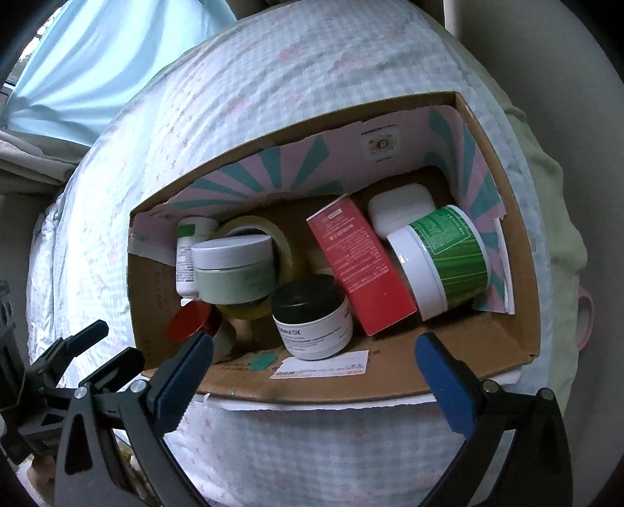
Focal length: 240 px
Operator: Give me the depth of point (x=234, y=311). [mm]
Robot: About 208 millimeters.
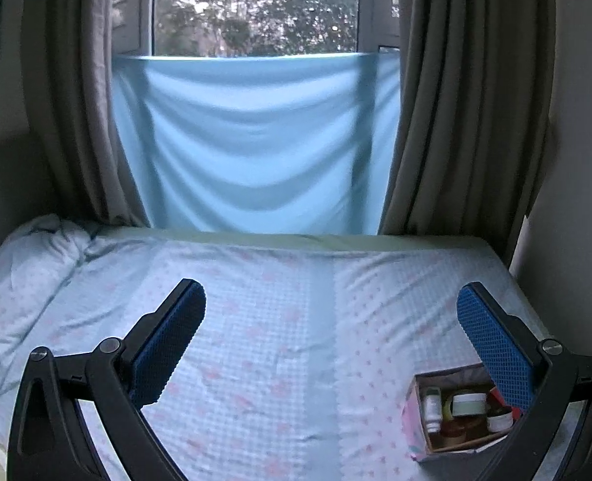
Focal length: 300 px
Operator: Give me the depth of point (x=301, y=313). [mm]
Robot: About 825 millimeters.
